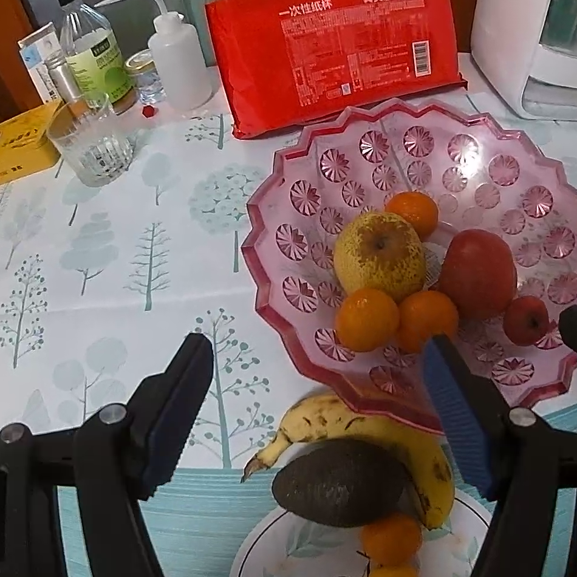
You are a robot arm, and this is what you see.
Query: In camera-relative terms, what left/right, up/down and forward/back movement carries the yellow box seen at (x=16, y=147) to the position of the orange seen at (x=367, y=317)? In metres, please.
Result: right: 0.437 m, down: 0.177 m, back: 0.159 m
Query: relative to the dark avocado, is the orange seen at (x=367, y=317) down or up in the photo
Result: up
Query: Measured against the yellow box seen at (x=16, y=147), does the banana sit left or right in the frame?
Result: right
